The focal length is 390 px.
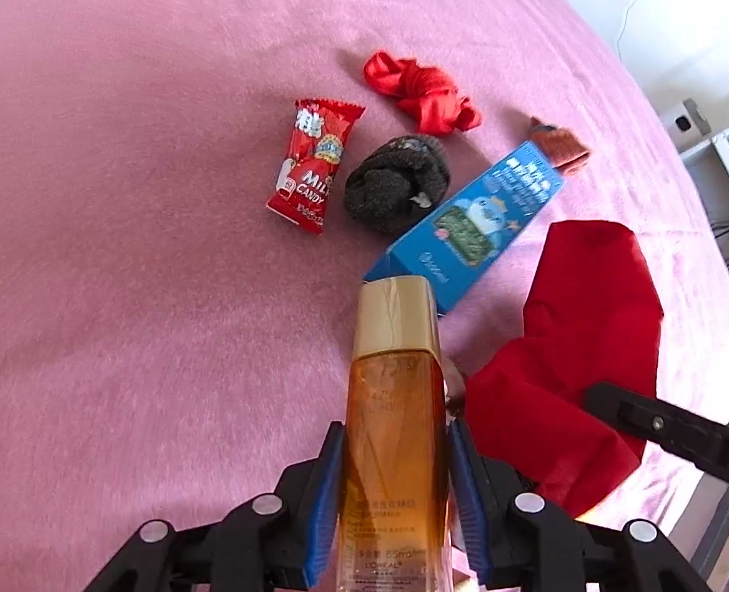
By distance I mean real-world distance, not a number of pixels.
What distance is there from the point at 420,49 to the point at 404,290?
0.354 m

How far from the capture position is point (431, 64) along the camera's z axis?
36.0cm

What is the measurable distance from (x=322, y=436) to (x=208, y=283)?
114 millimetres

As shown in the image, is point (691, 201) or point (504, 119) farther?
point (691, 201)

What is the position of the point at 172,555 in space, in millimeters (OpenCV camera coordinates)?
(-41, 51, 59)

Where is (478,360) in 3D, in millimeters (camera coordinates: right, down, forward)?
(81, 45, 264)

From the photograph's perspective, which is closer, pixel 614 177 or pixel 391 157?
pixel 391 157

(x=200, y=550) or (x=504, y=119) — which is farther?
(x=504, y=119)

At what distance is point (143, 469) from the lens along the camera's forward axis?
0.175 meters

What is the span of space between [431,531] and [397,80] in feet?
1.084

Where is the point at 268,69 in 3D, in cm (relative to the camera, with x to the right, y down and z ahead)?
(-8.7, -19.9, 28.8)

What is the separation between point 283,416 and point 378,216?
137 mm

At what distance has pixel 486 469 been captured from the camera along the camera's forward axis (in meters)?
0.085

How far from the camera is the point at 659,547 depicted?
0.154 ft

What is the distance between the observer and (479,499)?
0.243ft

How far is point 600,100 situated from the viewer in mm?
510

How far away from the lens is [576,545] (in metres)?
0.054

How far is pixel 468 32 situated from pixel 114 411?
0.557 meters

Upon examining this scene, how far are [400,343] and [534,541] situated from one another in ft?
0.254

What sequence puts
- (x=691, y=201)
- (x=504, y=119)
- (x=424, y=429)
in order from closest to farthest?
(x=424, y=429) < (x=504, y=119) < (x=691, y=201)

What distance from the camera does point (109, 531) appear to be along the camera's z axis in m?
0.154

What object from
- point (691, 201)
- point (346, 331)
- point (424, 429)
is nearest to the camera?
point (424, 429)

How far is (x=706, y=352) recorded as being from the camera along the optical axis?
1.346 feet
